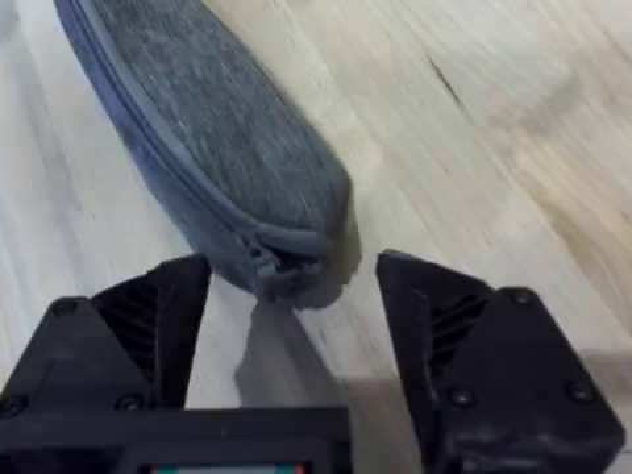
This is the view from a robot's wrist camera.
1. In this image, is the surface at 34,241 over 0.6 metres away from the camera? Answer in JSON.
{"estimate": false}
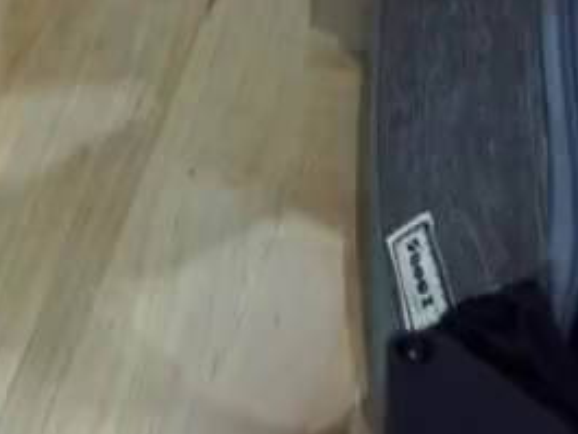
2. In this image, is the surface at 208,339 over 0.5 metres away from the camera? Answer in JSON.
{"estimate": false}
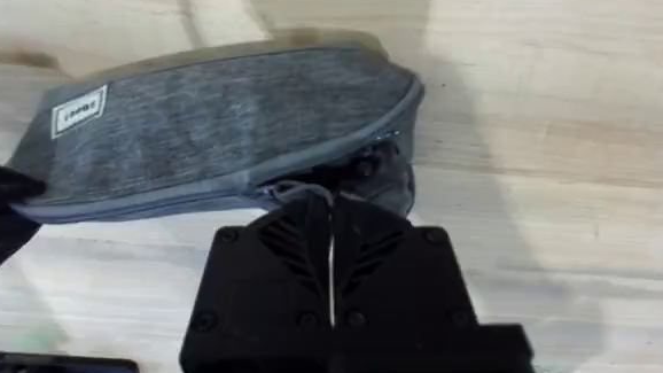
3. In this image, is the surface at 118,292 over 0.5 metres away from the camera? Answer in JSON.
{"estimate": false}
